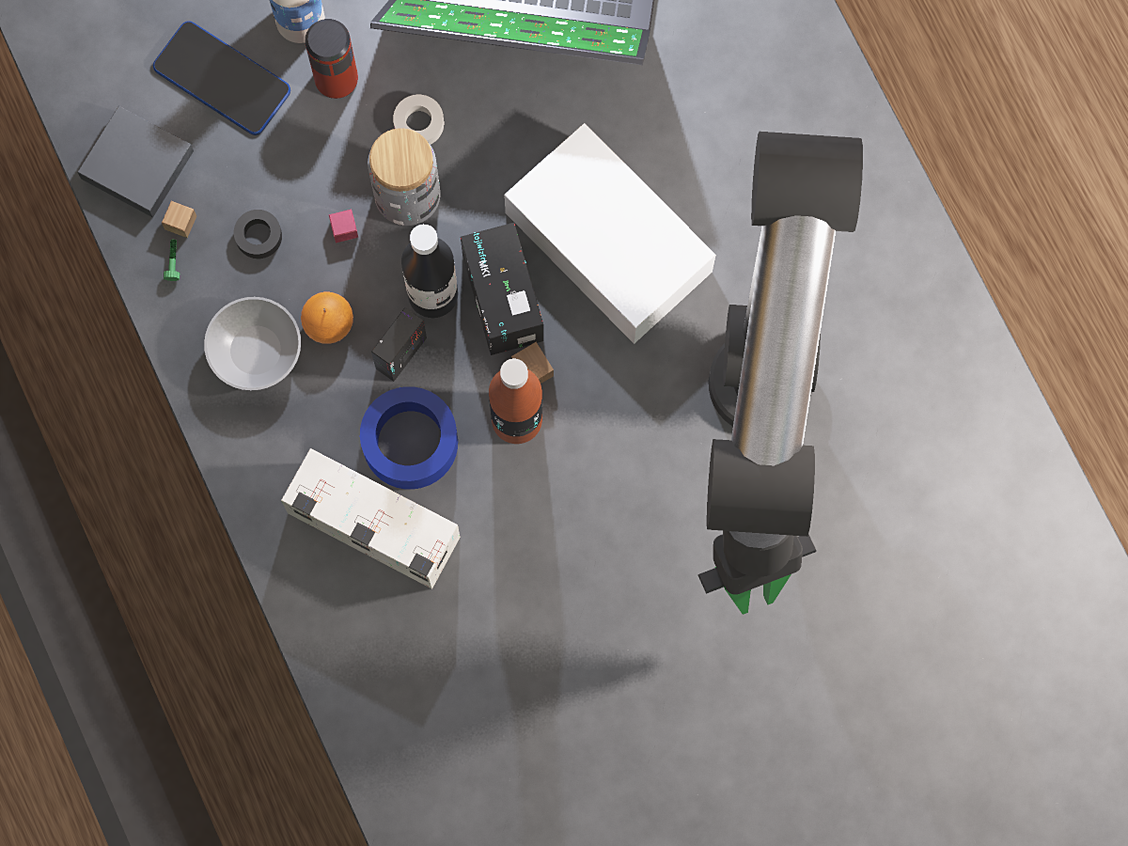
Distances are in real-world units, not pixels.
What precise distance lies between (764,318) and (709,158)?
0.627 metres

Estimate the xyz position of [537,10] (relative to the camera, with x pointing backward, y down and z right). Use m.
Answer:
(-3.190, -0.503, -0.033)

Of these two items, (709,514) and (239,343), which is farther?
(239,343)

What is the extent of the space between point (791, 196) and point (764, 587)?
0.525 m

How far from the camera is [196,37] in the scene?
3.185m

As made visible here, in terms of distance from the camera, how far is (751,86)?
3182 millimetres

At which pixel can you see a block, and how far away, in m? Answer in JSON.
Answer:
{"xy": [536, 362], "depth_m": 3.072}

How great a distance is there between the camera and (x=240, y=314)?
3099mm

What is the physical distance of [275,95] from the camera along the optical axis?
10.395ft

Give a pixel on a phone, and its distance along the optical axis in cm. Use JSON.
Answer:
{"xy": [222, 78], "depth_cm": 317.3}

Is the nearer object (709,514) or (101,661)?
(709,514)

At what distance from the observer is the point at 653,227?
3064mm

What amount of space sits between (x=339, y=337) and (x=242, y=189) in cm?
23.2

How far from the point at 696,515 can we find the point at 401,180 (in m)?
0.520

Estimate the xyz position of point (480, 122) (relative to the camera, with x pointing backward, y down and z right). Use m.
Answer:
(-3.170, -0.364, -0.101)

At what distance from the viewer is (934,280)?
3.128 metres

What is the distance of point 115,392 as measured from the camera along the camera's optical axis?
372.3 cm

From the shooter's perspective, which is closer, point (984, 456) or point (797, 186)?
point (797, 186)

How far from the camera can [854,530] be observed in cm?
306.0
